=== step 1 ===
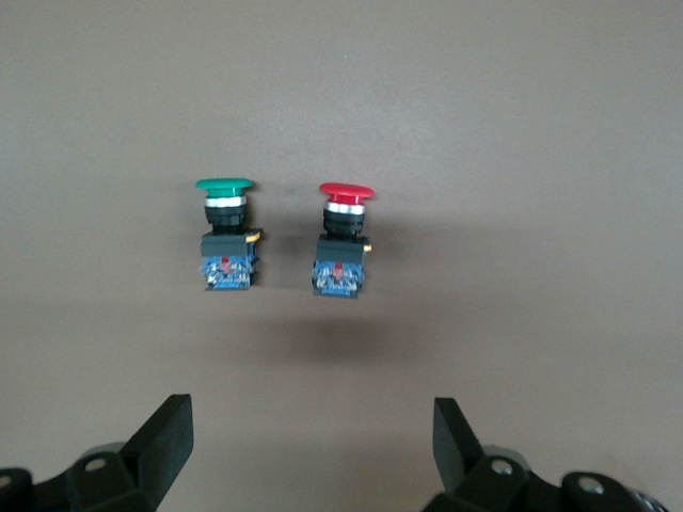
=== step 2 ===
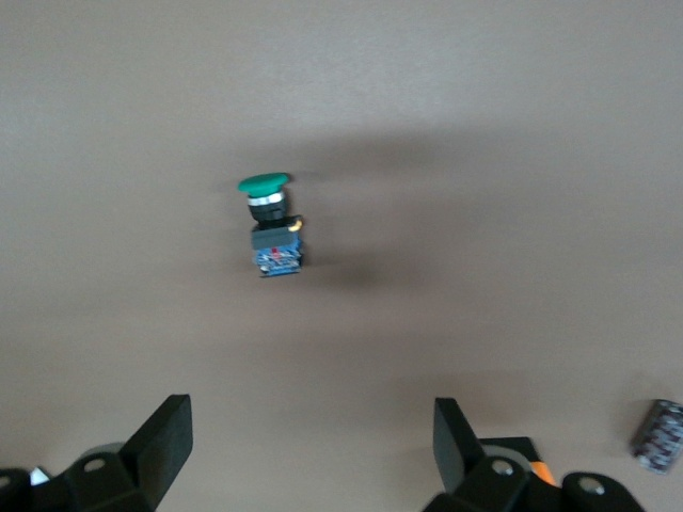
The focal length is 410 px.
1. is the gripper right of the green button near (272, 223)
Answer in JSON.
{"value": true}
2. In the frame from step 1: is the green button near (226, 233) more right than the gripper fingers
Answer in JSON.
{"value": false}
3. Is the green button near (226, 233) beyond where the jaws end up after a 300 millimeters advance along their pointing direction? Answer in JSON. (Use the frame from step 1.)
{"value": false}
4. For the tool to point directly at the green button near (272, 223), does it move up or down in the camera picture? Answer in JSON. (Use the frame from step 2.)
{"value": "up"}
